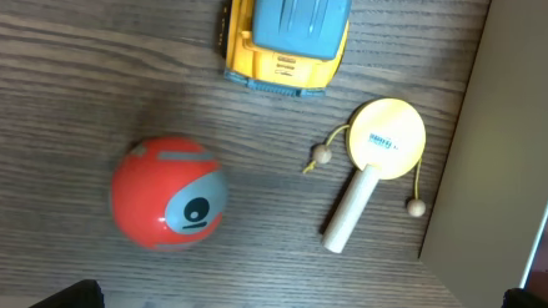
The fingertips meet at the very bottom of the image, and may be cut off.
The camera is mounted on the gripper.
depth from camera for the red ball
A rough figure will do.
Answer:
~19 centimeters
L/R offset to the red ball from the tips? A rough figure will do.
Answer:
left: 6 centimeters
Find: distance between gripper tips and the pale yellow disc toy. A rough figure will do.
Answer:
~17 centimeters
